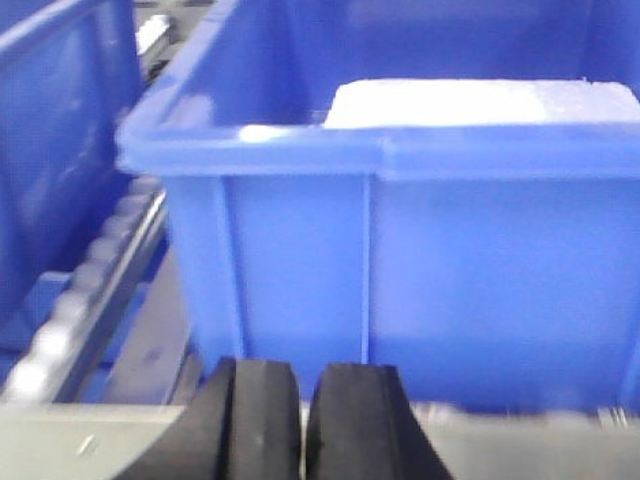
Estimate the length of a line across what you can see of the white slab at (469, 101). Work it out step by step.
Real size ≈ 24.3 cm
Endpoints: (331, 104), (637, 99)
Size in pixels = sqrt((637 - 331)^2 + (104 - 99)^2) = 306 px
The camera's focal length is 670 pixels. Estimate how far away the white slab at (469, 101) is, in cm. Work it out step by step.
Depth = focal length * real size / size in pixels = 670 * 24.3 / 306 = 53.2 cm
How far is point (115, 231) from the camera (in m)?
0.549
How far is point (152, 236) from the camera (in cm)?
56.0
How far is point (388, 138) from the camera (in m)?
0.287
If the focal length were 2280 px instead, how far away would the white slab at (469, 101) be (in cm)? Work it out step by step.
Depth = focal length * real size / size in pixels = 2280 * 24.3 / 306 = 181.1 cm
